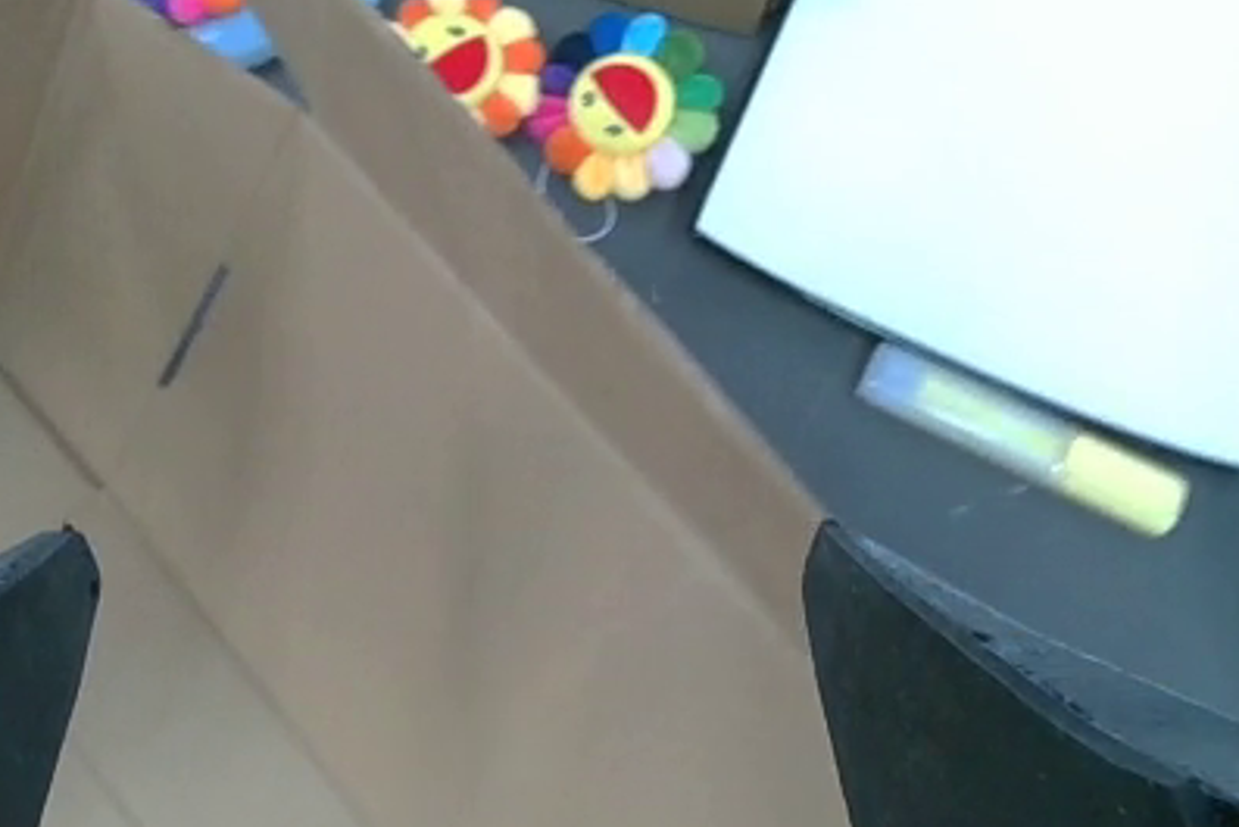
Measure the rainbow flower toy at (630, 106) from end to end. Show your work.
Actual size ≈ 6.8 cm
Opposite edges: (547, 156), (705, 62)
Apparent size = √((705 − 547)² + (156 − 62)²) = 184 px
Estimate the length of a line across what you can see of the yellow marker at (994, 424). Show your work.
Actual size ≈ 11.6 cm
Opposite edges: (869, 366), (1180, 512)
Apparent size = √((1180 − 869)² + (512 − 366)²) = 344 px
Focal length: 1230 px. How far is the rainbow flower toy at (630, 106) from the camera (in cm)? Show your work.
Distance from the camera = focal length × actual size / apparent size = 1230 × 6.8 / 184 = 45.5 cm
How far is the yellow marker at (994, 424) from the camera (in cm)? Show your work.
Distance from the camera = focal length × actual size / apparent size = 1230 × 11.6 / 344 = 41.5 cm
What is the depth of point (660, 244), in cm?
46.2
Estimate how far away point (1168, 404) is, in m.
0.428
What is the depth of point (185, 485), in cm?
40.6
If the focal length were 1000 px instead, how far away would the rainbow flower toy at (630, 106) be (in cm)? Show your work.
Distance from the camera = focal length × actual size / apparent size = 1000 × 6.8 / 184 = 37.0 cm
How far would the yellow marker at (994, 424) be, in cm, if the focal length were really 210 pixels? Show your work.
Distance from the camera = focal length × actual size / apparent size = 210 × 11.6 / 344 = 7.1 cm
